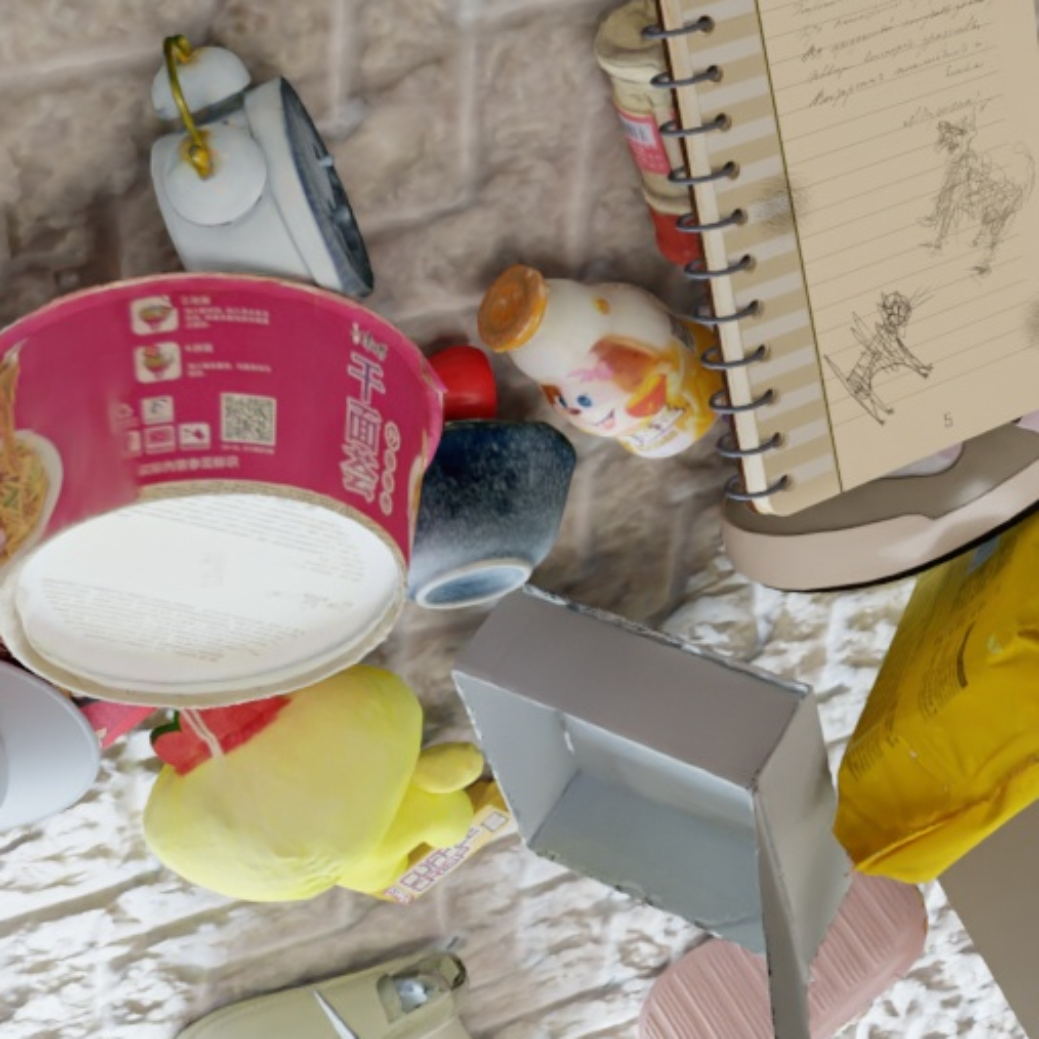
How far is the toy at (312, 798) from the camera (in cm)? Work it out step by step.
Edges: (147, 845), (478, 749)
Physical span ≈ 15.9 cm
Apparent span = √((478 - 147)² + (845 - 749)²) = 345 px
Focal length ≈ 1880 px
Distance from the camera = focal length · physical span / apparent span = 1880 · 15.9 / 345 = 86.6 cm
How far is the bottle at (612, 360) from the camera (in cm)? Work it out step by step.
Edges: (509, 267), (701, 440)
Physical span ≈ 10.5 cm
Apparent span = √((701 - 509)² + (440 - 267)²) = 258 px
Distance from the camera = focal length · physical span / apparent span = 1880 · 10.5 / 258 = 76.5 cm
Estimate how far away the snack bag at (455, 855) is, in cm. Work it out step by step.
Edges: (498, 785), (394, 903)
Physical span ≈ 8.1 cm
Apparent span = √((498 - 394)² + (903 - 785)²) = 157 px
Distance from the camera = focal length · physical span / apparent span = 1880 · 8.1 / 157 = 97.0 cm
